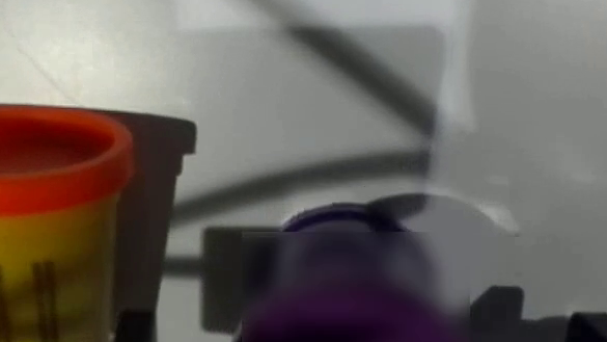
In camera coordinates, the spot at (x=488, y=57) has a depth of 0.18m.
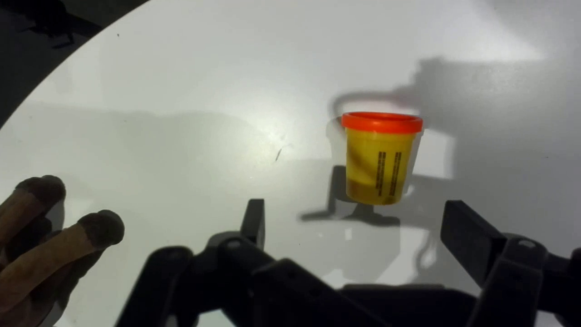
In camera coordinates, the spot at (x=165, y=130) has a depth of 0.28m.
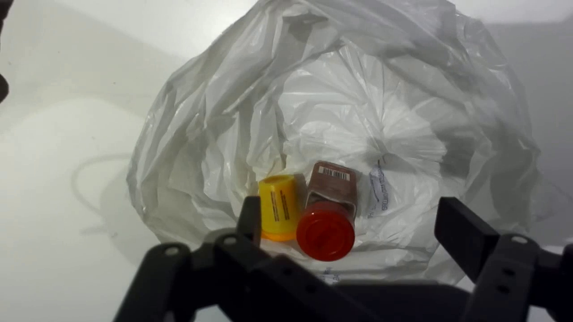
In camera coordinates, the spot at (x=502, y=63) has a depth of 0.28m.
